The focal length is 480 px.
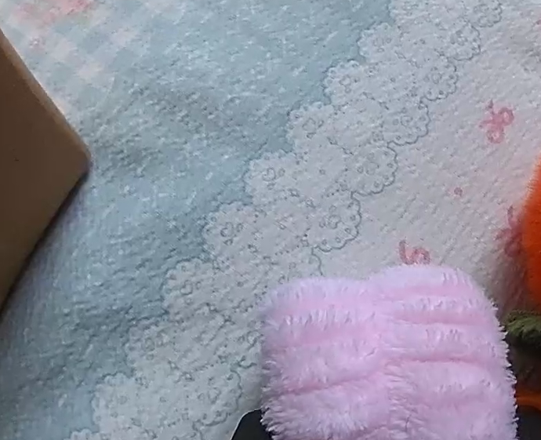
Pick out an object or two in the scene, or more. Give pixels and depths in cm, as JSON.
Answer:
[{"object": "fluffy pink plush", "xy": [384, 405], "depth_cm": 7.8}]

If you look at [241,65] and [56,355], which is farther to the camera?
[241,65]

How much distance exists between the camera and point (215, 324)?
5.51 inches

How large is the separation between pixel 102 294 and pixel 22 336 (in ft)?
0.107

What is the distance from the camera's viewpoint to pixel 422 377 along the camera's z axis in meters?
0.080

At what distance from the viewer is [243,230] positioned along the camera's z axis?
5.75 inches

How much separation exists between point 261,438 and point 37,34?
168mm

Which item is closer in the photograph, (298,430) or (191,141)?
(298,430)

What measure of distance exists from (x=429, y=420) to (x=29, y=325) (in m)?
0.124

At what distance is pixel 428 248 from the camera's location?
0.468ft

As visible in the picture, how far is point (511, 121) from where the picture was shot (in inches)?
6.00

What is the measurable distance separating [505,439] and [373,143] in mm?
102

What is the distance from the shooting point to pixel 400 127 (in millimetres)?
153

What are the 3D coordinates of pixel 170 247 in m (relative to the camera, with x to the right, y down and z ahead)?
(-0.031, 0.008, 0.145)

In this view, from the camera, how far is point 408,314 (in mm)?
89

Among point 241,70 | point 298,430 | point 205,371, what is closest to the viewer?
point 298,430

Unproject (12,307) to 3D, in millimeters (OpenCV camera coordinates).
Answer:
(-86, 26, 141)

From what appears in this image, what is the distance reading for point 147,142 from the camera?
154 millimetres
